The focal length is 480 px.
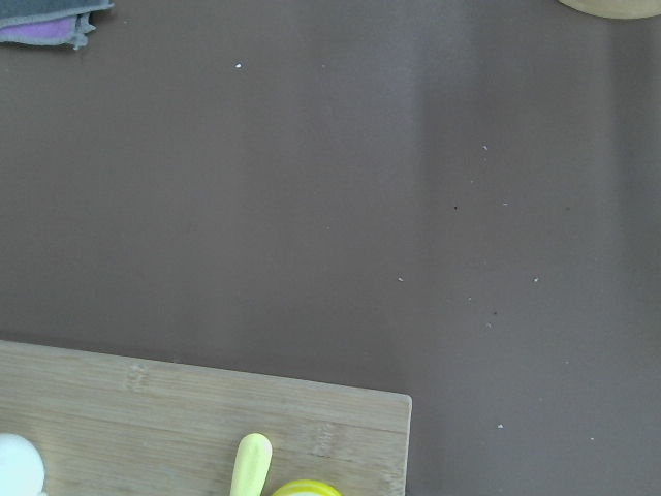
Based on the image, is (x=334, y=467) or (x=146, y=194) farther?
(x=146, y=194)

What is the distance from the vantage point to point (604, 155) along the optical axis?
30.5cm

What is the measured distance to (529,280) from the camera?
309 mm

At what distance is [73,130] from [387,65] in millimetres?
241

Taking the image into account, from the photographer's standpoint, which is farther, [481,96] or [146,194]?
[146,194]

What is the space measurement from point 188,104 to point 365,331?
208mm

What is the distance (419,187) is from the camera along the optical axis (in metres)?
0.322

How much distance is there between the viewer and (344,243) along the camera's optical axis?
0.329 meters

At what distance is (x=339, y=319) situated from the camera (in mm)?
327

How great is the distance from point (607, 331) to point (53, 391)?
1.240 ft

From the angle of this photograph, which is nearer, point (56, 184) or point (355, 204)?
point (355, 204)

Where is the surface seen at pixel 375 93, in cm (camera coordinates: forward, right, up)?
(33.0, 3.0, 10.6)

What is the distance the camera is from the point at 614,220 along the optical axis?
0.303m

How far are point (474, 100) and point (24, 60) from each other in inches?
13.58

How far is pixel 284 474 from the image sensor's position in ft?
1.019

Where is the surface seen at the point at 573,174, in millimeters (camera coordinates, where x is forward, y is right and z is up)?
(308, 156, 47)

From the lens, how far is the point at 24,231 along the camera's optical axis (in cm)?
36.8

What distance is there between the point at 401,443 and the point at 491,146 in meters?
0.201

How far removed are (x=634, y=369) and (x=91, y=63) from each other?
437mm

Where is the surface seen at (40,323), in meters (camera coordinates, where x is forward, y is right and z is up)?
(0.362, -0.221, -0.059)

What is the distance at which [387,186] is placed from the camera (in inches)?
12.82
